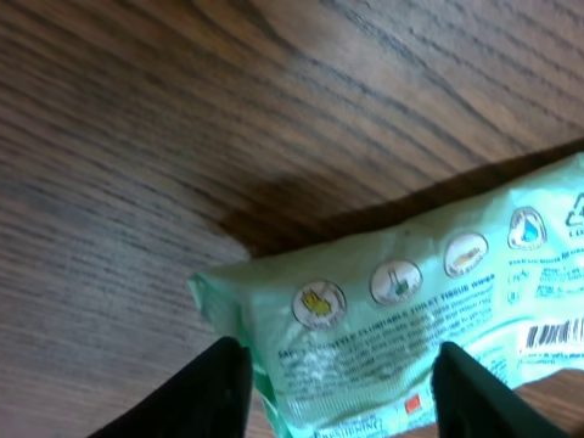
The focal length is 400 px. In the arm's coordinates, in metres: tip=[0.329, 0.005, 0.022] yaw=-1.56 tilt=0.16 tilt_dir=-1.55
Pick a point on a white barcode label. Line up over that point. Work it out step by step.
White barcode label: at (573, 335)
Going straight down, the gripper lands at: (332, 351)
Gap right in the picture ≈ 0.076 m
Gap up in the picture ≈ -0.012 m, ignoring height (the point only appears above the landing spot because of the viewpoint)
Picture right, in the arm's axes = (cos(yaw), sin(yaw)) = (cos(-1.56), sin(-1.56)) = (0.011, -1.000)
Picture up, in the arm's axes = (-sin(yaw), cos(yaw)) = (1.000, 0.011)
Move = gap right × picture right + gap up × picture up = 0.076 × (0.011, -1.000) + (-0.012) × (1.000, 0.011) = (-0.011, -0.076) m
Goal = tip + move = (0.329, 0.005) + (-0.011, -0.076) = (0.318, -0.071) m
Distance to move = √((-0.011)² + (-0.076)²) = 0.077 m
Lined up already (within 0.02 m)? 0.077 ≥ 0.02, so no
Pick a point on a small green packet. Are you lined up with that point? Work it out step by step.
Small green packet: at (489, 275)
Going straight down, the gripper lands at: (332, 351)
Gap right in the picture ≈ 0.042 m
Gap up in the picture ≈ 0.014 m
Picture right, in the arm's axes = (cos(yaw), sin(yaw)) = (cos(-1.56), sin(-1.56)) = (0.011, -1.000)
Picture up, in the arm's axes = (-sin(yaw), cos(yaw)) = (1.000, 0.011)
Move = gap right × picture right + gap up × picture up = 0.042 × (0.011, -1.000) + 0.014 × (1.000, 0.011) = (0.014, -0.042) m
Goal = tip + move = (0.329, 0.005) + (0.014, -0.042) = (0.343, -0.037) m
Distance to move = √(0.014² + (-0.042)²) = 0.044 m
Lined up (within 0.02 m)? 0.044 ≥ 0.02, so no
